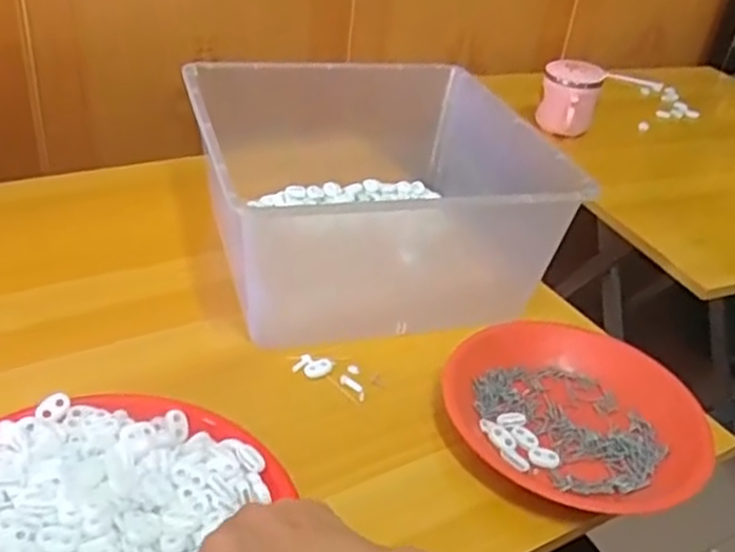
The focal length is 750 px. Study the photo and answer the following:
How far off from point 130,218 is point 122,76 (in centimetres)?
31.8

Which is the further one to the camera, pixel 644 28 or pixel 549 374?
pixel 644 28

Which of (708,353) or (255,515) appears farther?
(708,353)

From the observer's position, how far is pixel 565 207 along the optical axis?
0.607 m

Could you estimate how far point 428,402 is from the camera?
1.881 ft

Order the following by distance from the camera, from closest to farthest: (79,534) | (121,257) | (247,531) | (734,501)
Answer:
1. (247,531)
2. (79,534)
3. (121,257)
4. (734,501)

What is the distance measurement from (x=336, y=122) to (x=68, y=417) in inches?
16.68

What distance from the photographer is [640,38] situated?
1346 millimetres

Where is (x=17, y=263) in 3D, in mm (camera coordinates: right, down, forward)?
(-302, -10, 647)

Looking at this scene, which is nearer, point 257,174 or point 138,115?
point 257,174

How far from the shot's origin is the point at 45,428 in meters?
0.474

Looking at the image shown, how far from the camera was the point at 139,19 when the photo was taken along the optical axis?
92.7 cm

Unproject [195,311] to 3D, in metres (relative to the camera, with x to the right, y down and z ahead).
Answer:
(-0.148, 0.030, 0.647)

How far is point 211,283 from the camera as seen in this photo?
665 mm

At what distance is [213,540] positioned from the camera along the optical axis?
0.365m

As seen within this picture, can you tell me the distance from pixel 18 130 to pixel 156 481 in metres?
0.625

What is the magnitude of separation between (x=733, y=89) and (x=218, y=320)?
3.676 feet

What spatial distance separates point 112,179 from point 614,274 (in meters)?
0.738

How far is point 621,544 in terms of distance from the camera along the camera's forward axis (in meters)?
1.095

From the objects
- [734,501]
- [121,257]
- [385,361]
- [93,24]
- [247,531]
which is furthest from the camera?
[734,501]

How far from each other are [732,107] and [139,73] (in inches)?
40.85

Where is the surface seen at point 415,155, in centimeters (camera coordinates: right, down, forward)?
(5.3, -13.2, 82.4)

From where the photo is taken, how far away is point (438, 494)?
0.545 m
